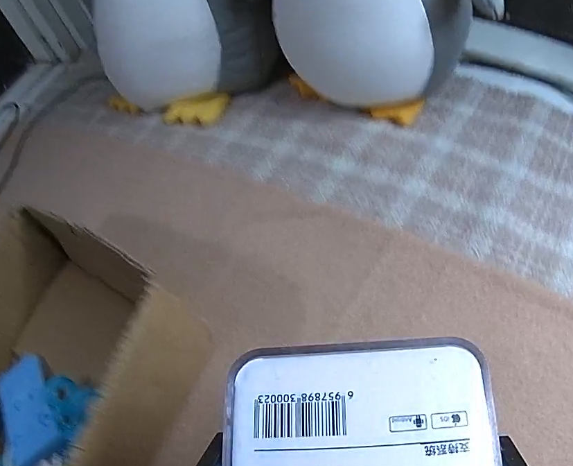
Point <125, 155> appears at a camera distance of 34 centimeters.
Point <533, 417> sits 15 centimeters from the camera.
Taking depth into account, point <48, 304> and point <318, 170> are 20 centimeters apart.
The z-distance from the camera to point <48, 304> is 27 centimeters.
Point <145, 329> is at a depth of 16 centimeters.
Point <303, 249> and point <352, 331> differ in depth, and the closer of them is point <352, 331>.
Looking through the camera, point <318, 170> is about 27 centimeters away.
